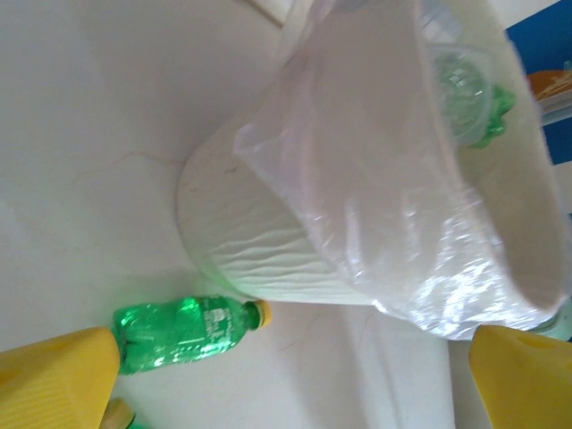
Of the surface at (x=368, y=27) and the surface at (x=123, y=212), the one farther from the camera is the surface at (x=123, y=212).
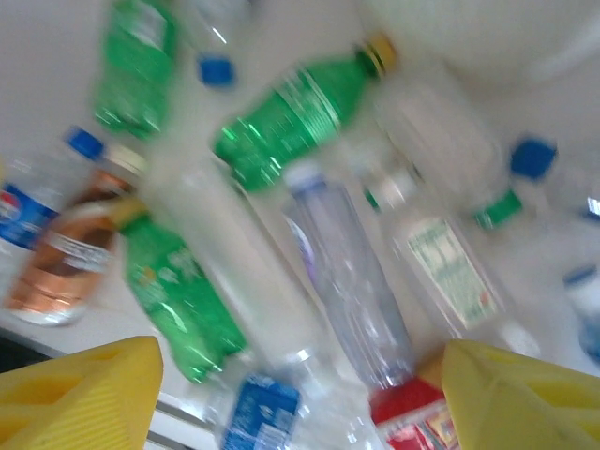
Of the surface at (x=437, y=103) and the surface at (x=217, y=120), the one farther from the camera is the surface at (x=217, y=120).
